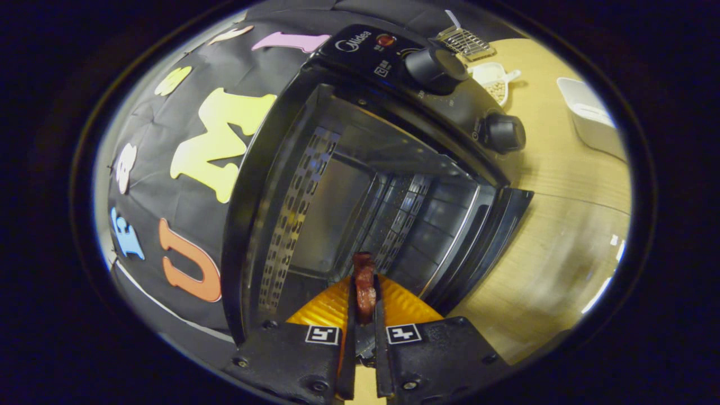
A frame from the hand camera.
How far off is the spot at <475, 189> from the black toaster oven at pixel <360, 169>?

8.2 inches

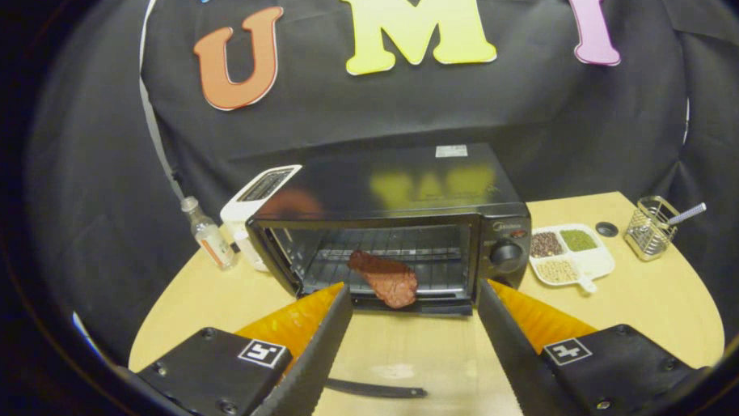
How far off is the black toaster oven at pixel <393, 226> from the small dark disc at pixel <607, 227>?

18.4 inches

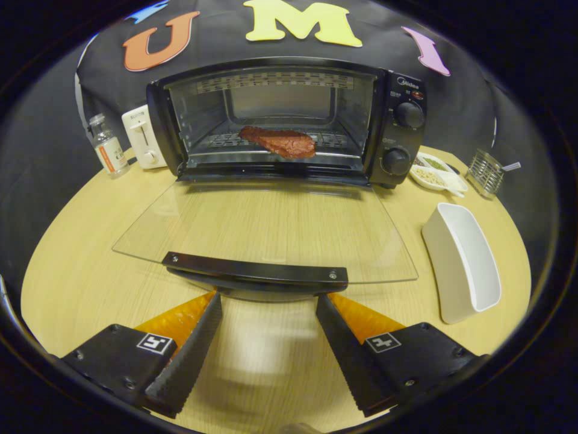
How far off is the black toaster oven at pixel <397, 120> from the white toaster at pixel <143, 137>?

16.1 inches

